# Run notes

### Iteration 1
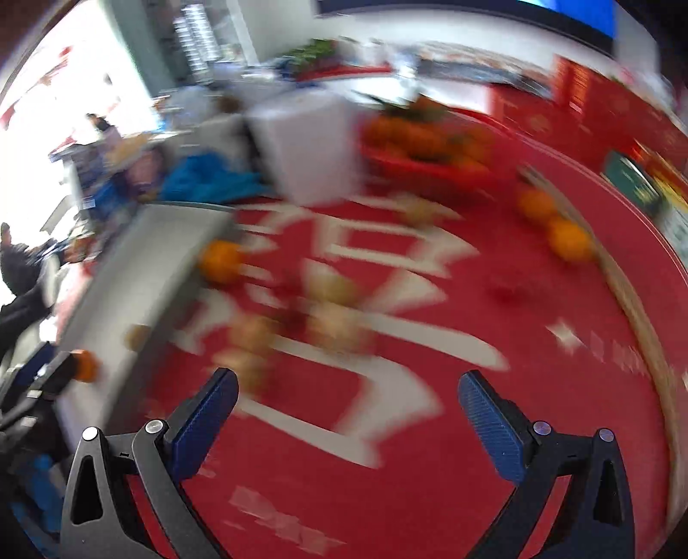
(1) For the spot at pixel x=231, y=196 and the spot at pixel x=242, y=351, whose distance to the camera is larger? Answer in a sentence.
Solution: When the spot at pixel x=231, y=196 and the spot at pixel x=242, y=351 are compared by camera distance, the farther is the spot at pixel x=231, y=196.
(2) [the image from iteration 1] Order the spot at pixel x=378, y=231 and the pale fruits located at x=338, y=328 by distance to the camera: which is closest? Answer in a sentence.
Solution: Comparing how far the spot at pixel x=378, y=231 and the pale fruits located at x=338, y=328 are from the camera, the nearer is the pale fruits located at x=338, y=328.

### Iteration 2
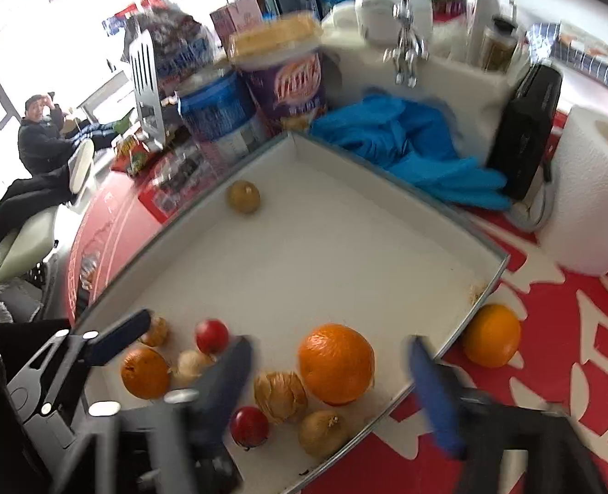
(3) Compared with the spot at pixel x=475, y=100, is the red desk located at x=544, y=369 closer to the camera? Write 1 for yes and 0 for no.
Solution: 1

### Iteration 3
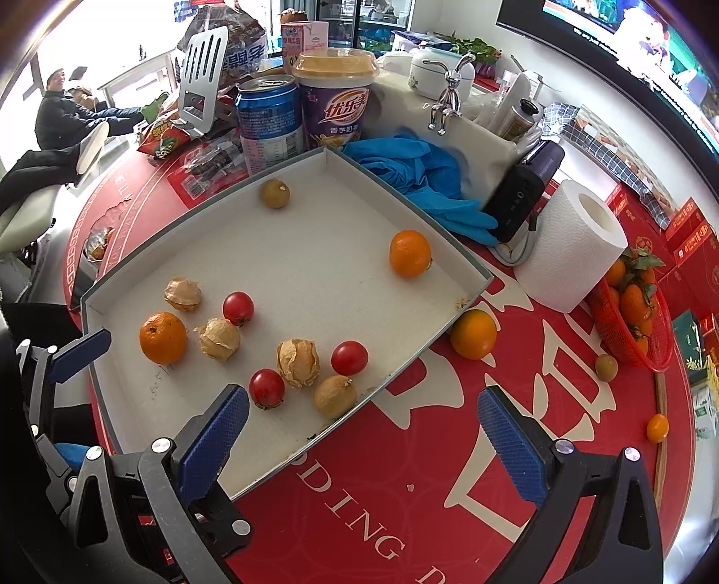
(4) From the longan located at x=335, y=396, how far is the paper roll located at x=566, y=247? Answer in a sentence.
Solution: The distance separating the longan located at x=335, y=396 and the paper roll located at x=566, y=247 is roughly 20 cm.
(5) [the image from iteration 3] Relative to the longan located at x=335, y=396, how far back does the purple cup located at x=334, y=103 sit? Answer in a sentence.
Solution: The depth of the purple cup located at x=334, y=103 exceeds that of the longan located at x=335, y=396 by 5 cm.
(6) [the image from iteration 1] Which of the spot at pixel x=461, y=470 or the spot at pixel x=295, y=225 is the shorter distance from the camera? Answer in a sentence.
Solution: Comparing the spot at pixel x=461, y=470 and the spot at pixel x=295, y=225, the smaller distance from the camera belongs to the spot at pixel x=461, y=470.
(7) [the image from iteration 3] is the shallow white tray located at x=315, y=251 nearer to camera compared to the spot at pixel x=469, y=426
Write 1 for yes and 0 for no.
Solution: 0
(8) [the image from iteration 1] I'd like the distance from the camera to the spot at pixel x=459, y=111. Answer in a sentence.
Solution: The distance from the camera to the spot at pixel x=459, y=111 is 24 cm.
